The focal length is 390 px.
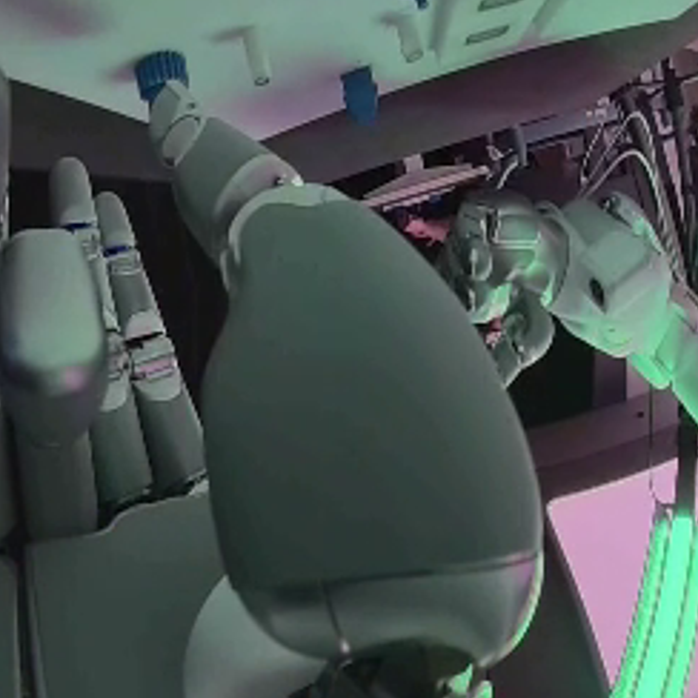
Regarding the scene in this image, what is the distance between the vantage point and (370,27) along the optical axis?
162mm

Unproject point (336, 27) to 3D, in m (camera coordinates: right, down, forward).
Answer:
(0.001, -0.116, 0.153)

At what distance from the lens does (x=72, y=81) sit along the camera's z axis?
0.109 metres

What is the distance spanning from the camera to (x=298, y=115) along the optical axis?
26.0 cm

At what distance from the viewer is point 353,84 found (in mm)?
206

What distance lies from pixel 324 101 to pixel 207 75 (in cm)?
11.3

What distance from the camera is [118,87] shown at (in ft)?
0.427

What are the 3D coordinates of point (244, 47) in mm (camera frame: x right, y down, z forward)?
(-41, -107, 144)

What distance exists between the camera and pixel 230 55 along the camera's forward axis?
0.480ft

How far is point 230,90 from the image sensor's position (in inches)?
7.11

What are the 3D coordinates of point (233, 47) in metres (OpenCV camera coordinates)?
(-0.045, -0.105, 0.140)

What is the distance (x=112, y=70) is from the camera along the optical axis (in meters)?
0.116

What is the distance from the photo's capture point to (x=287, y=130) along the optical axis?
12.20 inches
